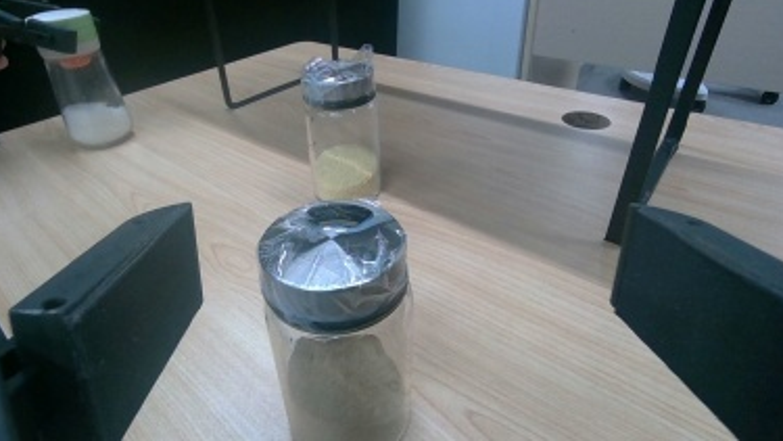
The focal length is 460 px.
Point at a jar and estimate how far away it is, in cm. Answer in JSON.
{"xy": [337, 291], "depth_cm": 15.3}
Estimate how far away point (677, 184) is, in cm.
39.8
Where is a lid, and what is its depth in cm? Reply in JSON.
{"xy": [333, 247], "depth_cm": 16.8}
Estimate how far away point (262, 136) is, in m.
0.543
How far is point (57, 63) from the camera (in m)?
0.515
